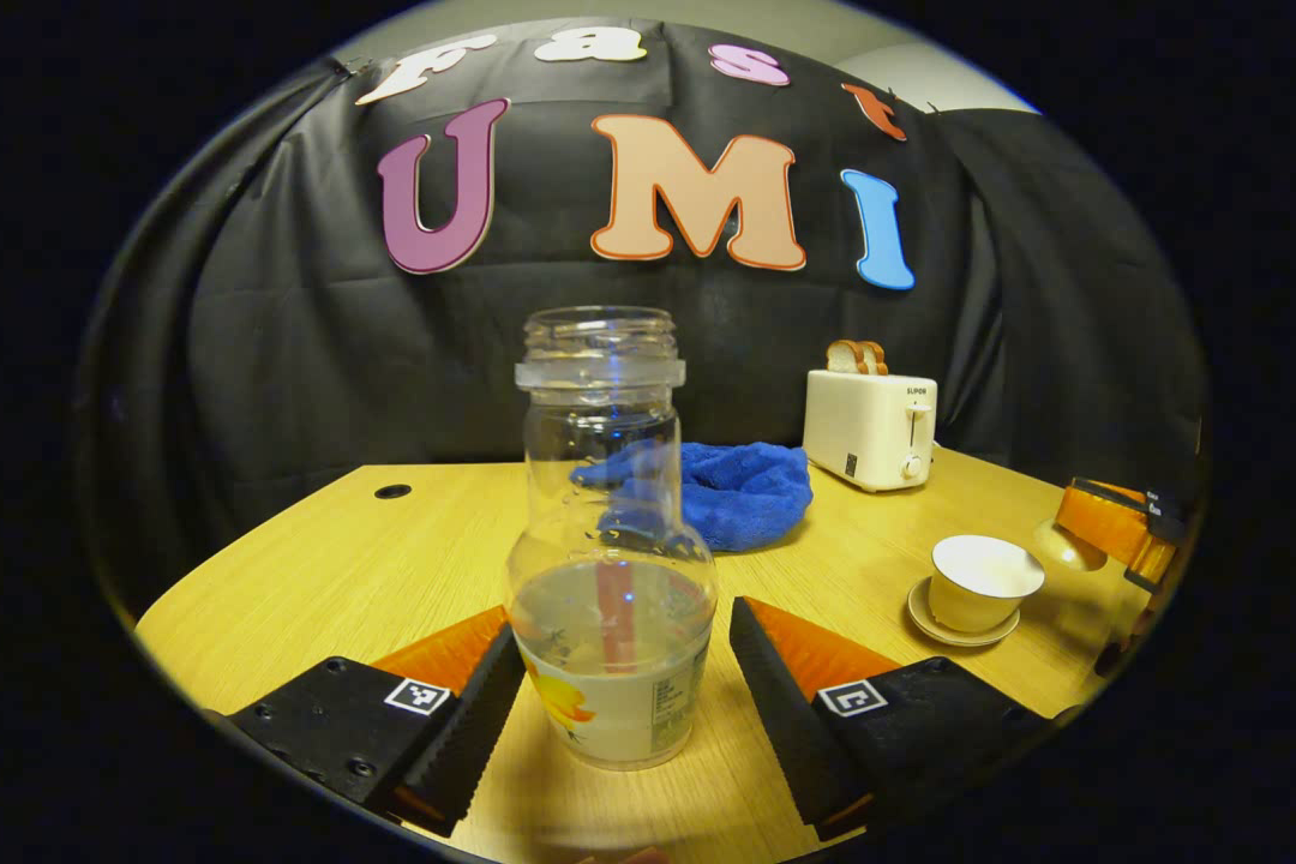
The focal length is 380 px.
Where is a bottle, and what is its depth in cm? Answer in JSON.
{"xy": [613, 574], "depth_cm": 8.8}
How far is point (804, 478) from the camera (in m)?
0.349
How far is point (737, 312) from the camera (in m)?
0.540
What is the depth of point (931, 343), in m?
0.573
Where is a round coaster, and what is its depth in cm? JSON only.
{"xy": [917, 604], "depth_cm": 17.5}
